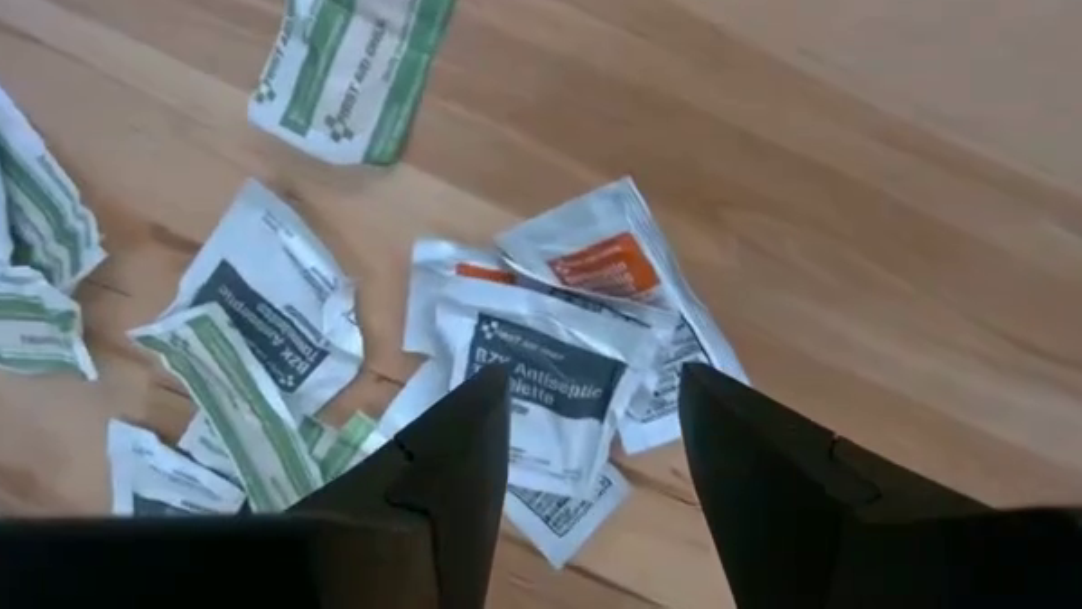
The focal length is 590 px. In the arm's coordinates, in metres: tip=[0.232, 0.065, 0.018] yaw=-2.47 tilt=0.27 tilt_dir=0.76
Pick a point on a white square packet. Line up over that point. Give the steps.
White square packet: pixel (578, 355)
Spot straight below the gripper: (626, 322)
Offset right in the picture ≈ -0.012 m
Offset up in the picture ≈ -0.010 m
Picture right, in the arm's axes = (cos(yaw), sin(yaw)) = (cos(-2.47), sin(-2.47)) = (-0.783, -0.622)
Picture up, in the arm's axes = (-sin(yaw), cos(yaw)) = (0.622, -0.783)
Move = offset right × picture right + offset up × picture up = -0.012 × (-0.783, -0.622) + (-0.010) × (0.622, -0.783) = (0.003, 0.015) m
New position = tip + move = (0.232, 0.065) + (0.003, 0.015) = (0.235, 0.080) m
Length of the move = √(0.003² + 0.015²) = 0.015 m
Lined up before the move (within 0.02 m)? 0.015 < 0.02, so yes
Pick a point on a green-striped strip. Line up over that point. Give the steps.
Green-striped strip: pixel (338, 2)
Spot straight below the gripper: (626, 322)
Offset right in the picture ≈ -0.064 m
Offset up in the picture ≈ 0.067 m
Picture right, in the arm's axes = (cos(yaw), sin(yaw)) = (cos(-2.47), sin(-2.47)) = (-0.783, -0.622)
Picture up, in the arm's axes = (-sin(yaw), cos(yaw)) = (0.622, -0.783)
Move = offset right × picture right + offset up × picture up = -0.064 × (-0.783, -0.622) + 0.067 × (0.622, -0.783) = (0.092, -0.013) m
New position = tip + move = (0.232, 0.065) + (0.092, -0.013) = (0.324, 0.052) m
Length of the move = √(0.092² + (-0.013)²) = 0.093 m
Lined up before the move (within 0.02 m)? 0.093 ≥ 0.02, so no
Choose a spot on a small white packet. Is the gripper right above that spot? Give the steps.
Small white packet: pixel (555, 519)
Spot straight below the gripper: (626, 322)
Offset right in the picture ≈ -0.017 m
Offset up in the picture ≈ -0.061 m
Picture right, in the arm's axes = (cos(yaw), sin(yaw)) = (cos(-2.47), sin(-2.47)) = (-0.783, -0.622)
Picture up, in the arm's axes = (-sin(yaw), cos(yaw)) = (0.622, -0.783)
Move = offset right × picture right + offset up × picture up = -0.017 × (-0.783, -0.622) + (-0.061) × (0.622, -0.783) = (-0.025, 0.058) m
New position = tip + move = (0.232, 0.065) + (-0.025, 0.058) = (0.207, 0.123) m
Length of the move = √((-0.025)² + 0.058²) = 0.063 m
Lined up (within 0.02 m)? 0.063 ≥ 0.02, so no
